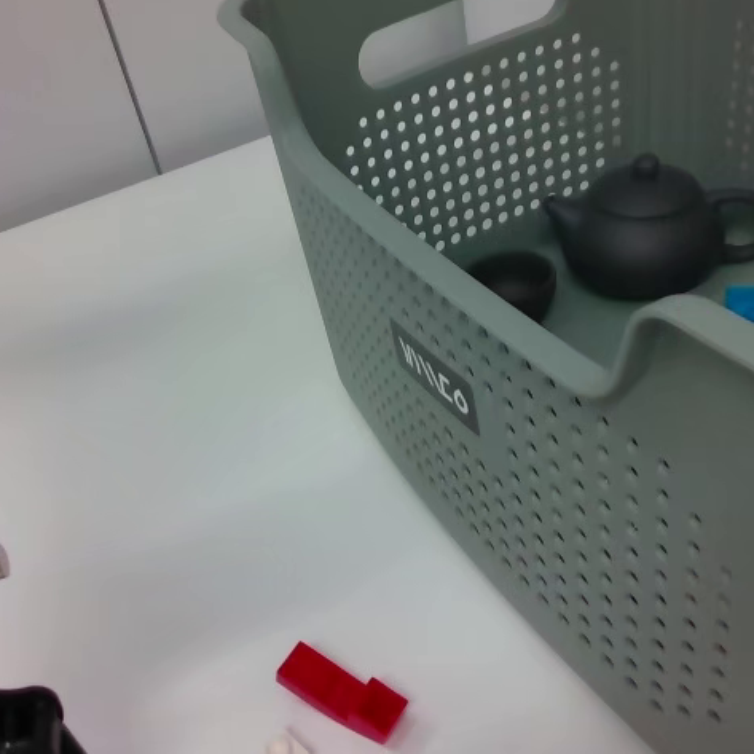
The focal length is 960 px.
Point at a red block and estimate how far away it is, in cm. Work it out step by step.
Pixel: (341, 692)
Edge pixels: (284, 661), (399, 723)
Span in the image = √((399 - 284)² + (723 - 661)²) = 131 px
True span ≈ 5.0 cm
Distance = focal length · true span / span in the image = 960 · 5.0 / 131 = 36.6 cm
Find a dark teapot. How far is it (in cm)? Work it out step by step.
Pixel: (652, 227)
Edge pixels: (569, 266), (735, 189)
Span in the image = √((735 - 569)² + (266 - 189)²) = 183 px
True span ≈ 9.3 cm
Distance = focal length · true span / span in the image = 960 · 9.3 / 183 = 48.8 cm
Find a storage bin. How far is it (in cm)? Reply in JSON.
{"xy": [509, 467], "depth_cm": 30.7}
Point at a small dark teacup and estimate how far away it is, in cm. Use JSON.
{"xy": [512, 281], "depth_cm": 51.0}
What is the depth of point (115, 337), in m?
0.58
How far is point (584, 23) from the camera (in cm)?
48.9
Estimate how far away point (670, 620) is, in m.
0.26
